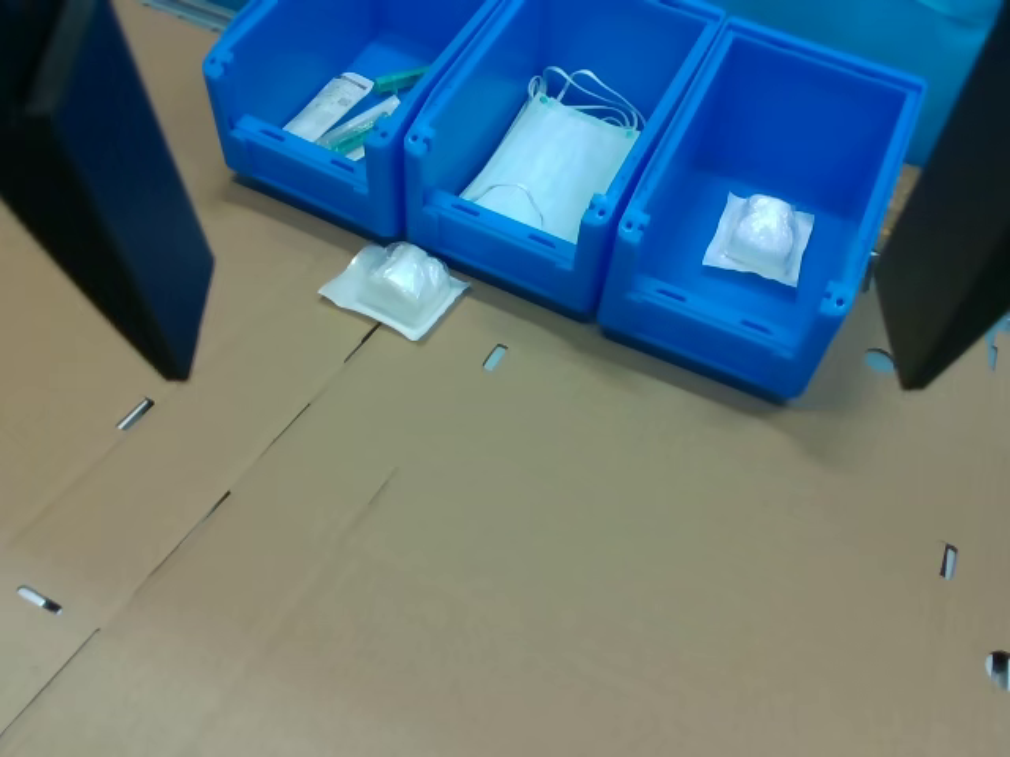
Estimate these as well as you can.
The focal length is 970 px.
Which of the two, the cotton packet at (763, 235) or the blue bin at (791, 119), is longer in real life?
The blue bin
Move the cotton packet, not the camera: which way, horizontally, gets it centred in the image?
Left
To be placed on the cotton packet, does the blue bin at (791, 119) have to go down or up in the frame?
Down
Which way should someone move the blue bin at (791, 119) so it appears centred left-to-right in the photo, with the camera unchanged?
Left
